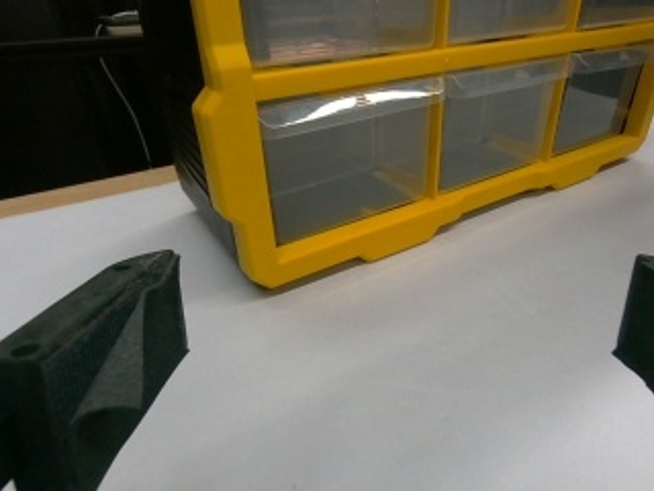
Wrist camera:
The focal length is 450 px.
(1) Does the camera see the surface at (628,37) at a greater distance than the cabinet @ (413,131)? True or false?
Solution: true
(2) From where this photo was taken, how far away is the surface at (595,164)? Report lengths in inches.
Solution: 14.6 in
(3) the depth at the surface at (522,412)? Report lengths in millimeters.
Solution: 180 mm
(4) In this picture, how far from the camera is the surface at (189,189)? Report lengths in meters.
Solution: 0.317 m
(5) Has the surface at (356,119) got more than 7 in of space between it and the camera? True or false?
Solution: true
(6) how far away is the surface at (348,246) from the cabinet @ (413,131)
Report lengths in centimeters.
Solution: 8.2 cm
